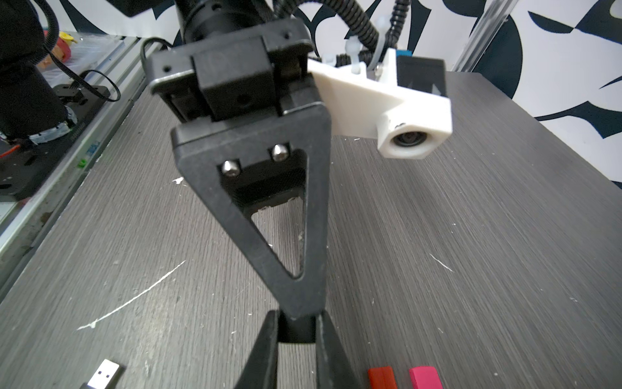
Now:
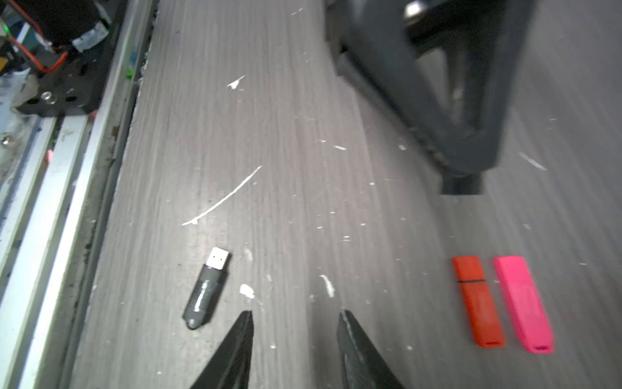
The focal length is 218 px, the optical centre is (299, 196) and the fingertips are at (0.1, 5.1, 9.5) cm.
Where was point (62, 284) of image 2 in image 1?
out of view
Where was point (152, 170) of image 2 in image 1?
[65, 262]
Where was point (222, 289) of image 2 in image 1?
out of view
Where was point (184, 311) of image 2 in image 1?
out of view
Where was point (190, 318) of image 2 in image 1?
out of view
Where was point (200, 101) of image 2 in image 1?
[141, 193]
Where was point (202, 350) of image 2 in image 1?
out of view
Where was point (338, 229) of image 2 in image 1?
[252, 335]
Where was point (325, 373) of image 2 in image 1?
out of view
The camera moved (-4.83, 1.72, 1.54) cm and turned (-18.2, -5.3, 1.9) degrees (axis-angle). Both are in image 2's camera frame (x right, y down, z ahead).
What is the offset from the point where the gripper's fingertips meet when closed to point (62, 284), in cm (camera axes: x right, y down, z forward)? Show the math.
In image 1: out of view, so can't triangulate
Estimated depth: about 16.4 cm
Right of the camera: about -17.9 cm
Down from the camera: about 6.2 cm
Offset = (right, down, depth) - fingertips = (-17.9, 6.2, 16.4) - (0.1, 5.1, 9.5) = (-18.0, 1.1, 6.9) cm
Between the fingers? no
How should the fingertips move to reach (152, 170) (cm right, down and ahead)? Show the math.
In image 1: (65, 262)
Lens distortion: small
Corrected for the turn = (65, 262) rotated by (18.2, 5.3, -1.9) degrees = (114, 195)
Disparity in x = 114 - 152 = -38 px
Pixels from centre = 114 - 299 = -185 px
Depth = (focal length * move right - pixels from centre * move ahead) / disparity = (218 * (-4.83) - (-185) * 1.54) / (-38) = (-1052.94 - (-284.9)) / (-38) = -768.04 / (-38) = 20.2 cm
Right of the camera: about -13.7 cm
Down from the camera: about -2.2 cm
Offset = (right, down, depth) - fingertips = (-13.7, -2.2, 20.2) - (0.1, 5.1, 9.5) = (-13.8, -7.3, 10.7) cm
Between the fingers? no
